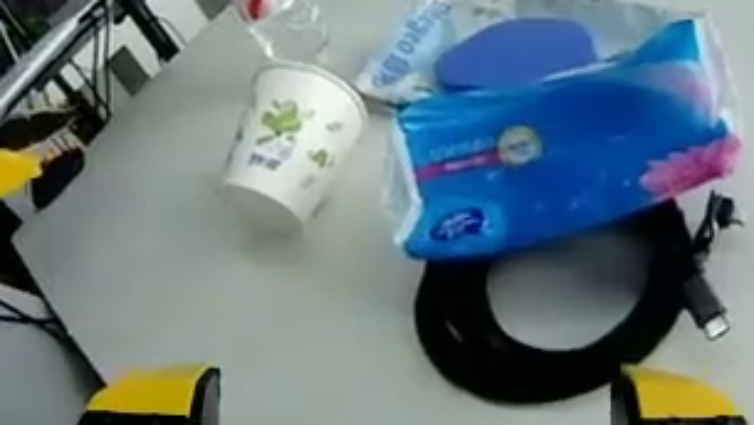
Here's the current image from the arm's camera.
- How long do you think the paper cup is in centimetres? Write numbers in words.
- nine centimetres
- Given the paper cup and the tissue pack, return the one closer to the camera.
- the tissue pack
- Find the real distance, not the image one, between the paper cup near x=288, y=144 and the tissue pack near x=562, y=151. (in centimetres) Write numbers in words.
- fourteen centimetres
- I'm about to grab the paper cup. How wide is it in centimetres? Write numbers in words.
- six centimetres
